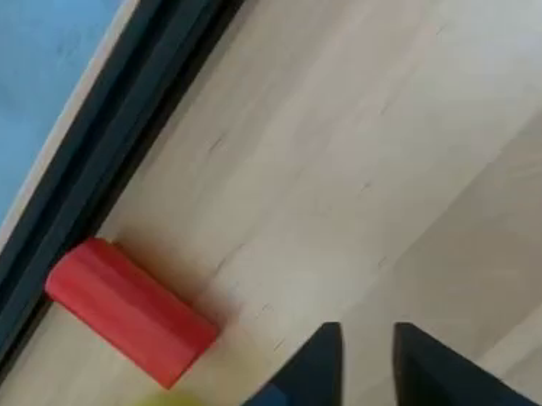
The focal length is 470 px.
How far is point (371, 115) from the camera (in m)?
0.157
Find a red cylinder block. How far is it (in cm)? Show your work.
Location: (129, 313)
Edges: (65, 255), (196, 359)
Apparent size = √((196 − 65)² + (359 − 255)²) = 167 px
Real size ≈ 6.3 cm
Distance = focal length × real size / apparent size = 470 × 6.3 / 167 = 17.7 cm
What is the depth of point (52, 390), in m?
0.220
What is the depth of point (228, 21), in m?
0.160
